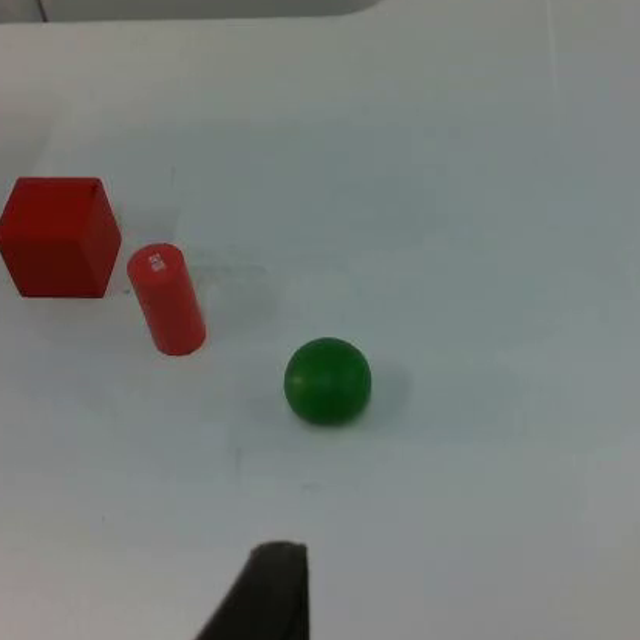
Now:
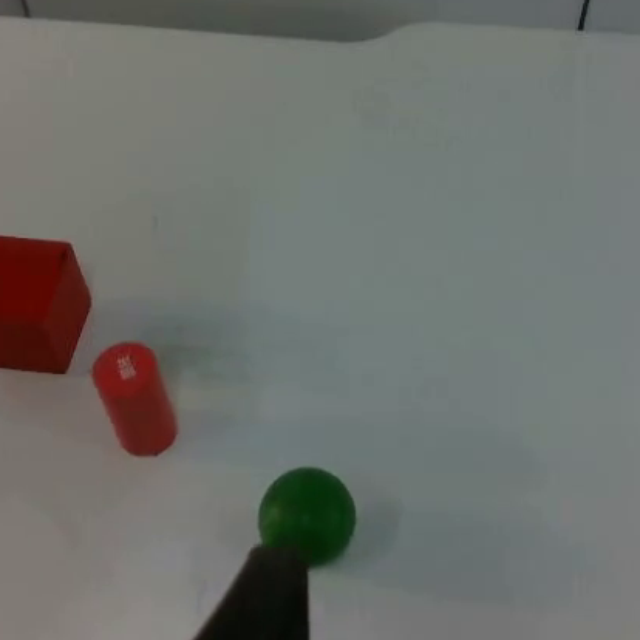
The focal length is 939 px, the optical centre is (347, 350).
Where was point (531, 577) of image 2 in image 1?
[535, 423]
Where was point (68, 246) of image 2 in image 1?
[98, 181]
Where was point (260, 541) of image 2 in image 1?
[287, 407]
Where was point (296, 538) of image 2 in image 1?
[318, 396]
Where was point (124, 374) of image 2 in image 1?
[155, 267]
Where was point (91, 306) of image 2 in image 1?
[122, 241]
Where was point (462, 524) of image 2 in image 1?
[470, 387]
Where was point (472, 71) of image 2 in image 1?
[452, 28]
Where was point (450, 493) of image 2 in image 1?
[457, 363]
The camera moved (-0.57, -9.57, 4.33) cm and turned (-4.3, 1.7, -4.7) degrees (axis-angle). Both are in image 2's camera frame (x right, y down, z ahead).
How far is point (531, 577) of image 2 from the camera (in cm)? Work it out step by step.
Match in image 1: (535, 423)
Lens distortion: small
Corrected for the turn = (535, 423) rotated by (4.3, -1.7, 4.7) degrees = (502, 366)
Shift in y = 366 − 577 = -211 px
Pixels from centre = 366 − 350 = 16 px
Depth = (focal length × move down − pixels from centre × move ahead) ÷ shift = (939 × (-9.57) − 16 × 4.33) ÷ (-211) = (-8986.23 − 69.28) ÷ (-211) = -9055.51 ÷ (-211) = 42.9 cm
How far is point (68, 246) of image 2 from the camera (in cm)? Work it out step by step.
Match in image 1: (98, 181)
Lens distortion: small
Corrected for the turn = (98, 181) rotated by (4.3, -1.7, 4.7) degrees = (81, 84)
Shift in y = 84 − 246 = -162 px
Pixels from centre = 84 − 350 = -266 px
Depth = (focal length × move down − pixels from centre × move ahead) ÷ shift = (939 × (-9.57) − (-266) × 4.33) ÷ (-162) = (-8986.23 − (-1151.78)) ÷ (-162) = -7834.45 ÷ (-162) = 48.4 cm
